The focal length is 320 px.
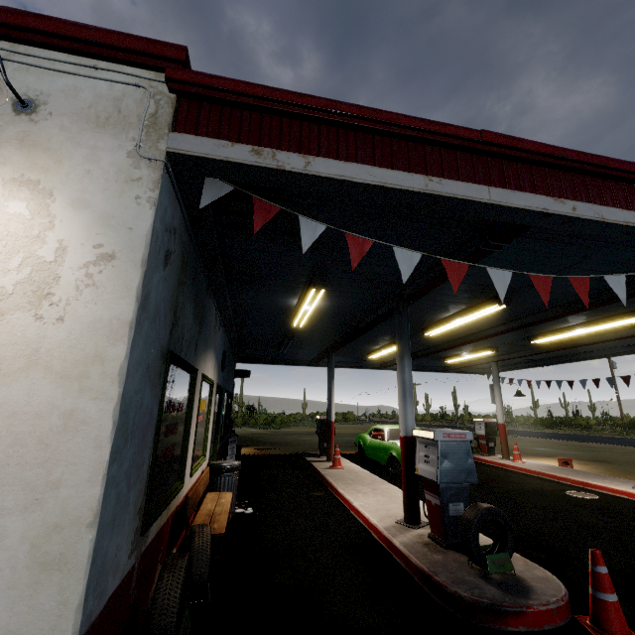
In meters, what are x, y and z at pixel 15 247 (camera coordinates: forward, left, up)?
(2.15, 2.05, 0.47)

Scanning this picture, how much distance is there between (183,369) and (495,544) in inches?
177

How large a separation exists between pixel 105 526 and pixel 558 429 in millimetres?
42866

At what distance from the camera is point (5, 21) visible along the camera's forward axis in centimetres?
250

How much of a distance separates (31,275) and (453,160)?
146 inches

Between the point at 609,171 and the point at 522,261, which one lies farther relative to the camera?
the point at 522,261

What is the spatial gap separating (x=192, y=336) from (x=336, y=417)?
5134cm

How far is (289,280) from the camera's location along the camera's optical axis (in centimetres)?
592

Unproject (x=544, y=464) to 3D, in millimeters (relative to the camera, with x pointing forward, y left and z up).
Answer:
(11578, -8268, -5373)

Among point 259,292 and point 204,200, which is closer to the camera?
point 204,200

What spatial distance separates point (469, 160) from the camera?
3.26m

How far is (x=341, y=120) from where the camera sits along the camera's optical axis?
9.70ft

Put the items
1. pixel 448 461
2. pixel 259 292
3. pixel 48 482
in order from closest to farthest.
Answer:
pixel 48 482, pixel 448 461, pixel 259 292

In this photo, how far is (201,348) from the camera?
16.7 ft

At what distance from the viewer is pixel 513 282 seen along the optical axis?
5789 millimetres

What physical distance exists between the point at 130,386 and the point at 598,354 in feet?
49.6

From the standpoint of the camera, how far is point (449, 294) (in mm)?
6453

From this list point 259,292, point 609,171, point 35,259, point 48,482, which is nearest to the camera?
point 48,482

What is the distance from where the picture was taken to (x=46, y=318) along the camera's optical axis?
6.82 ft

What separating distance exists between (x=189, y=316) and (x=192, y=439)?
2.14 m

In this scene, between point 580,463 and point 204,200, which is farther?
point 580,463

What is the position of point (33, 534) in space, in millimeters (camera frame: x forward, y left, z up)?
(1780, 1594, -1216)

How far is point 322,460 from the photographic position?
1139 centimetres
